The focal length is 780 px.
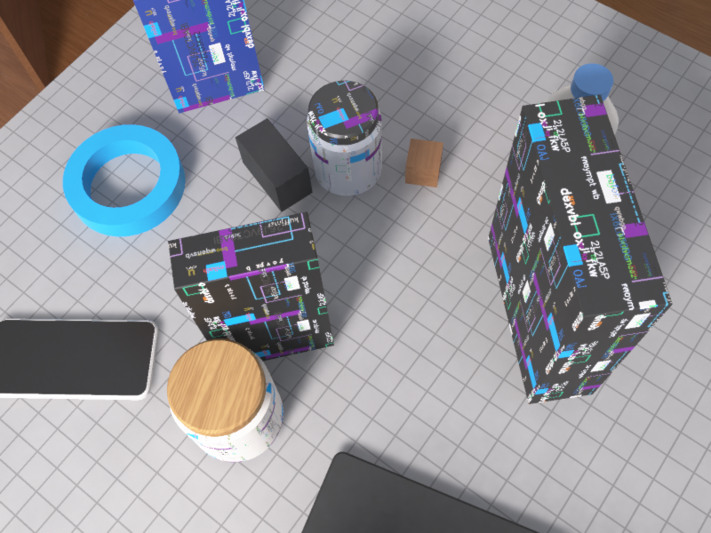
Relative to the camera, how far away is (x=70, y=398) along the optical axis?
2.229 ft

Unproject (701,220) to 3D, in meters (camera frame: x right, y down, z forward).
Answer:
(0.326, -0.043, 0.733)

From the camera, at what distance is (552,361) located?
0.567 meters

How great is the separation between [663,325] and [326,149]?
337 mm

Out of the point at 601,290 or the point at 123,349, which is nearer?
the point at 601,290

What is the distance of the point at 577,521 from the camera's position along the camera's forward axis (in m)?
0.624

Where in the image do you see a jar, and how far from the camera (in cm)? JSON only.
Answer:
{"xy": [225, 400], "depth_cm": 57.4}

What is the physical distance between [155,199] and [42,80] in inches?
38.69

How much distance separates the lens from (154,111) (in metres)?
0.810

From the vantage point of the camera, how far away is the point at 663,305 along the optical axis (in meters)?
0.479

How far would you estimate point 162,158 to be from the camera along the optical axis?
2.480ft

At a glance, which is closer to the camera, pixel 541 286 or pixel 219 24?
pixel 541 286

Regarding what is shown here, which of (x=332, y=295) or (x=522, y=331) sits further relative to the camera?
(x=332, y=295)

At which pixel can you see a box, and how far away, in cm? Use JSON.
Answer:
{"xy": [255, 286], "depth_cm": 54.8}

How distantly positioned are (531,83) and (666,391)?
0.339 metres

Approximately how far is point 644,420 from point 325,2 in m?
0.547

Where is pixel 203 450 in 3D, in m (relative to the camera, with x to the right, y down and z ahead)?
(-0.128, 0.156, 0.659)

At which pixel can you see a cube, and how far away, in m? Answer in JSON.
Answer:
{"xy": [423, 163], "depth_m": 0.734}

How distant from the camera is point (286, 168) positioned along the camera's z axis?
719 millimetres

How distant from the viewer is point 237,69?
77.5 cm
